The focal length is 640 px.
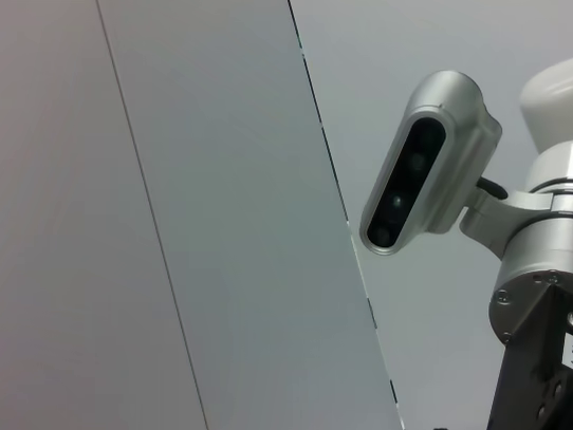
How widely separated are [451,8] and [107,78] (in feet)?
1.529

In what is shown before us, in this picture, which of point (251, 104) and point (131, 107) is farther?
point (251, 104)

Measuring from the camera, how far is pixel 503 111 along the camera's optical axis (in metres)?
0.811

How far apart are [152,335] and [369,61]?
0.506 meters

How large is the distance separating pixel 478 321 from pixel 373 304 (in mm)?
143

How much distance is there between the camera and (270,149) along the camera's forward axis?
2.569 feet

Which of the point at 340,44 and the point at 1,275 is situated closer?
the point at 1,275

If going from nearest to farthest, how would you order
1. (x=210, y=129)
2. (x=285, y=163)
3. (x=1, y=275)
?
(x=1, y=275), (x=210, y=129), (x=285, y=163)

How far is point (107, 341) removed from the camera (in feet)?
1.640

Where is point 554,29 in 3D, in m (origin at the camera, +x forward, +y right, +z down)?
(0.776, 0.317, -0.221)

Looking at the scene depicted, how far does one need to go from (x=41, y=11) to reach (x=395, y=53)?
48.2cm

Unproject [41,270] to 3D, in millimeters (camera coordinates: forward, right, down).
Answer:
(464, -176, 40)

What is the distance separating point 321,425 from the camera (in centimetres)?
74.2

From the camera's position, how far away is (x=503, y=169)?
0.821 metres

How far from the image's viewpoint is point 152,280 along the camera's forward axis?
0.559m

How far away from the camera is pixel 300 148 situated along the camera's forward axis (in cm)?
85.1

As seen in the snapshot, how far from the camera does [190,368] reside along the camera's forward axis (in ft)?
1.887

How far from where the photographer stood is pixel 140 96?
0.601m

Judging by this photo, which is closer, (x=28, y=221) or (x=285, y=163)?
(x=28, y=221)

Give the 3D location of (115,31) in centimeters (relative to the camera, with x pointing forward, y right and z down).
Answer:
(59.3, -15.6, -16.8)

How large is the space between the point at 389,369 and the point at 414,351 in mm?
47

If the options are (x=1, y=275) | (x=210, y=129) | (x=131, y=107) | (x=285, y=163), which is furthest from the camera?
(x=285, y=163)

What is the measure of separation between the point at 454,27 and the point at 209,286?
464 mm
